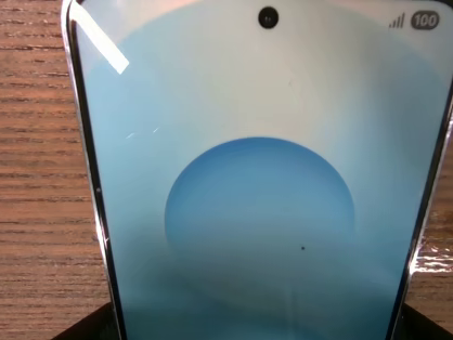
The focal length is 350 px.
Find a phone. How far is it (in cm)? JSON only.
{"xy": [267, 107], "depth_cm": 6.6}
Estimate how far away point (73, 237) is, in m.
0.086
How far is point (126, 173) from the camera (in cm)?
7.1
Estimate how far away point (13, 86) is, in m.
0.071
